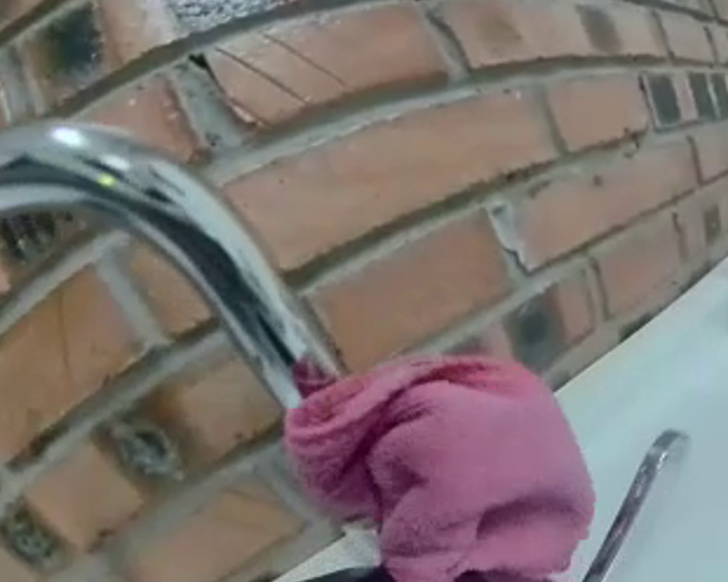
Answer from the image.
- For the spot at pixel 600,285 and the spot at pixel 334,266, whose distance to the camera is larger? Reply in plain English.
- It's the spot at pixel 600,285.
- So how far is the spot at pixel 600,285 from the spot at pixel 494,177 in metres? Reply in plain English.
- About 0.11 m, straight-line.
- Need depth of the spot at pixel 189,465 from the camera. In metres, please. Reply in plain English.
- 0.15 m.
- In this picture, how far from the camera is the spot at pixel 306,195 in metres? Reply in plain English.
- 0.17 m.
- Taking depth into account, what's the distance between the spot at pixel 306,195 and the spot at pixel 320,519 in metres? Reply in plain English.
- 0.17 m or so.
